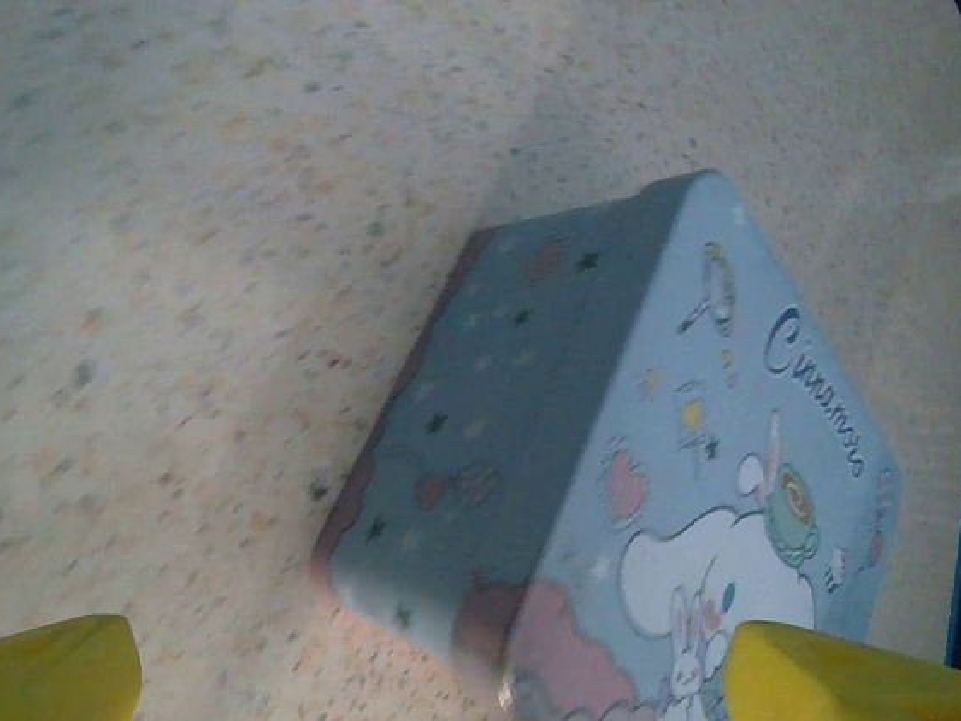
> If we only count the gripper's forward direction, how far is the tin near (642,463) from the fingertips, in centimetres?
5
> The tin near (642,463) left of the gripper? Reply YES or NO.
NO.
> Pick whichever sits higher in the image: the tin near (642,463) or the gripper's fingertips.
The tin near (642,463).
